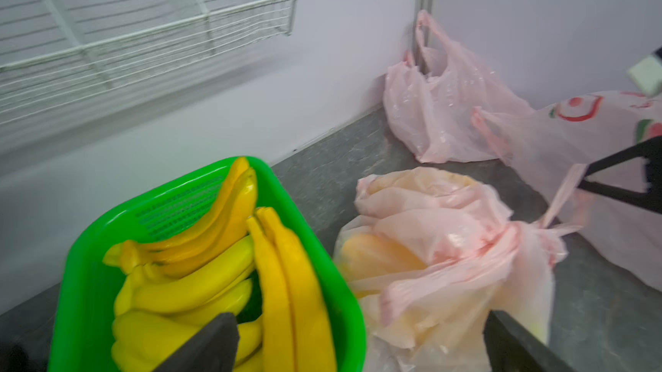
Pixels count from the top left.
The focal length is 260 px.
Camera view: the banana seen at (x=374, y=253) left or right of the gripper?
right
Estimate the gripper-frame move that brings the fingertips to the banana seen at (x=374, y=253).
right by 2.2 cm / down by 11.4 cm / forward by 16.7 cm
